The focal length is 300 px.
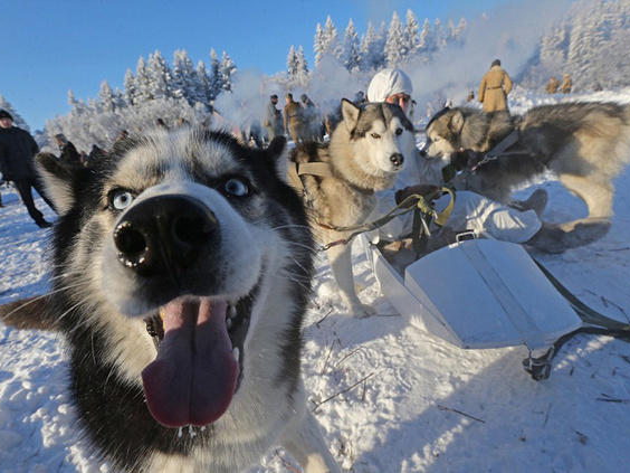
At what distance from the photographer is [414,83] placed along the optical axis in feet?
86.7

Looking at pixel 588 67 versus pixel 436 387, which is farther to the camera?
pixel 588 67

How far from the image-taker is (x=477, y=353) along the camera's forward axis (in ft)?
6.64

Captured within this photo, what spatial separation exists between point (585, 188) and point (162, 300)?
177 inches

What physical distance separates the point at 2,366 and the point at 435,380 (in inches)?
136

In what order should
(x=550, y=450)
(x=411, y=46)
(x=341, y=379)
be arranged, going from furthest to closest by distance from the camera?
(x=411, y=46) > (x=341, y=379) > (x=550, y=450)

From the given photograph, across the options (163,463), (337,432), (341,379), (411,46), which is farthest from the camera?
(411,46)

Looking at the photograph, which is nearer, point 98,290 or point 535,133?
point 98,290

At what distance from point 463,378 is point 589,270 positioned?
193cm

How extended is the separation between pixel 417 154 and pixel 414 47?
56.5m

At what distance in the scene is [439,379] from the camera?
1925 mm

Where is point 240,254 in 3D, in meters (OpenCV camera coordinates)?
(-0.22, 0.05, 0.92)

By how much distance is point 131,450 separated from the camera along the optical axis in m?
1.26

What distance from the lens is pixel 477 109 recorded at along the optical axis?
4.58m

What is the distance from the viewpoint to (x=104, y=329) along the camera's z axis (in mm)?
1265

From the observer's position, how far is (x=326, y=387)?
6.77 feet

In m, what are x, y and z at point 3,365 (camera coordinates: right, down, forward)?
(-2.62, 1.09, 2.62)

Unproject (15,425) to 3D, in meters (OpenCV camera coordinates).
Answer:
(-1.89, 1.19, 1.96)

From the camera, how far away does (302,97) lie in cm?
1676

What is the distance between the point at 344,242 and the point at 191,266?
2.16 meters

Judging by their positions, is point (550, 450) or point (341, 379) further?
point (341, 379)

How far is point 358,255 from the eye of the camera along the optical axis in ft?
13.7

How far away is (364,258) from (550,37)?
161ft
